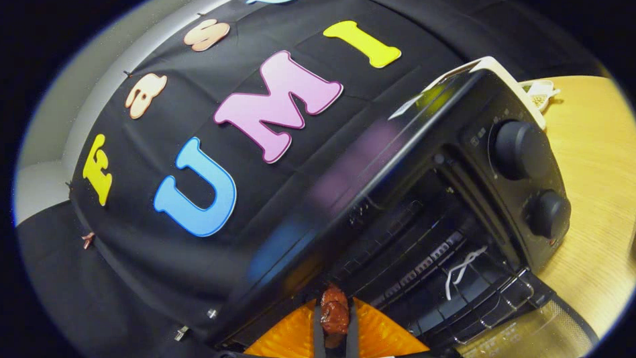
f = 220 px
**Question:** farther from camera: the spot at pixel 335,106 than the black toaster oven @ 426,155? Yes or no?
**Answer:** Yes

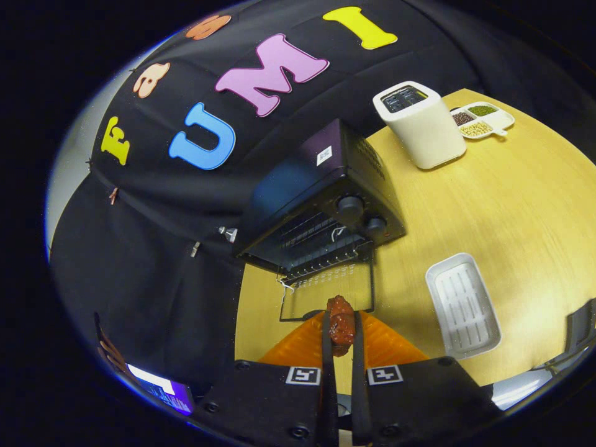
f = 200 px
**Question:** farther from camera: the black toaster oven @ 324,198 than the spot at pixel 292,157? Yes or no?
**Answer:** No

